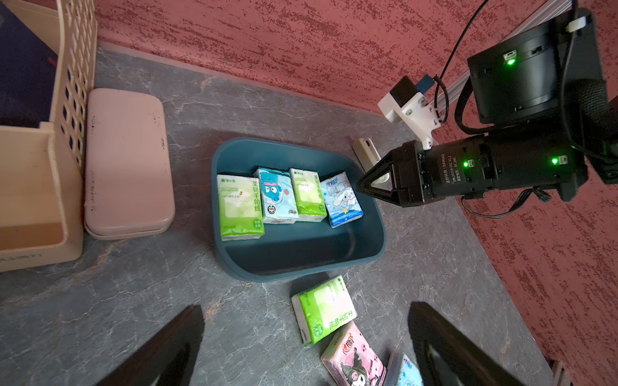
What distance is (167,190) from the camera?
0.232 m

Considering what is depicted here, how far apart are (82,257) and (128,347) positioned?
87 mm

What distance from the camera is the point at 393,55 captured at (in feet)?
1.710

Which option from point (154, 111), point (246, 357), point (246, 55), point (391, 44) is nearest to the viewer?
point (246, 357)

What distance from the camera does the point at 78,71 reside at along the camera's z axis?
224mm

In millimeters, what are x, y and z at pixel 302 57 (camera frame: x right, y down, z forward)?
(-8, -263, 454)

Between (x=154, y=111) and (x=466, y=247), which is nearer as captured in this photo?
(x=154, y=111)

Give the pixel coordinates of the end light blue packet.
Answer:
(341, 199)

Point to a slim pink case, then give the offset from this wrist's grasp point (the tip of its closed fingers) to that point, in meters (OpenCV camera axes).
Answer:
[127, 160], offset (-0.186, -0.081, 0.130)

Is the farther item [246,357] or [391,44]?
[391,44]

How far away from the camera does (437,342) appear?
0.075 meters

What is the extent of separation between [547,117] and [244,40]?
42.2 centimetres

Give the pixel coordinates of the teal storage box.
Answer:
(301, 270)

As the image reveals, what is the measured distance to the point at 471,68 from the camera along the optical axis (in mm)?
193

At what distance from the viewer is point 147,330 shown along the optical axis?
0.652 feet

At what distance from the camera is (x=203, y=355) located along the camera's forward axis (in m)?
0.211

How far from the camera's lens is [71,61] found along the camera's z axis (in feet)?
0.669

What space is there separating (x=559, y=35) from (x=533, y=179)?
101mm

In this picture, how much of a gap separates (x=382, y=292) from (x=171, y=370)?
0.345 m

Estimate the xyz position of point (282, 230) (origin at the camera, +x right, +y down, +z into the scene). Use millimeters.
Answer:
(-34, 52, 310)
